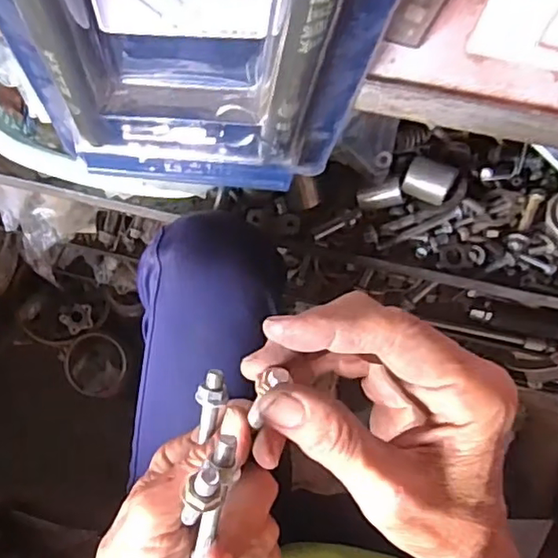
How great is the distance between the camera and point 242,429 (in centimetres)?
24.2

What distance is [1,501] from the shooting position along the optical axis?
3.704ft

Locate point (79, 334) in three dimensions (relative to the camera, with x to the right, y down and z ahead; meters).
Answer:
(-0.404, 0.113, 1.111)

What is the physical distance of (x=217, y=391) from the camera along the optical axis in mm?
248

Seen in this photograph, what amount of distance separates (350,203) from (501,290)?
0.478 feet

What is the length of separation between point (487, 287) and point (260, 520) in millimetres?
357

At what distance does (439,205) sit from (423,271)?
0.176ft

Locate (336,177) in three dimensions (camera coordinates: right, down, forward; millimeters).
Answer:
(41, -79, 528)

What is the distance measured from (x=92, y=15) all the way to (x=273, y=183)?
13.3cm

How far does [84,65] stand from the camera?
0.23 m

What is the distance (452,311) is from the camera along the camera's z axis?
798 mm

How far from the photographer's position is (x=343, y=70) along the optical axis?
9.95 inches

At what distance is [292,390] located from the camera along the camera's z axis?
21.0 centimetres

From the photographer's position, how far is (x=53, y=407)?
3.763 ft

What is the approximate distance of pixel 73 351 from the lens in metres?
1.07

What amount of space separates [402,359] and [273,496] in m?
0.09

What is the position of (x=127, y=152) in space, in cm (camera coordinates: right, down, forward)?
(-7.8, -6.1, 29.7)

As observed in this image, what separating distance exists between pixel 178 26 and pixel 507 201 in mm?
390
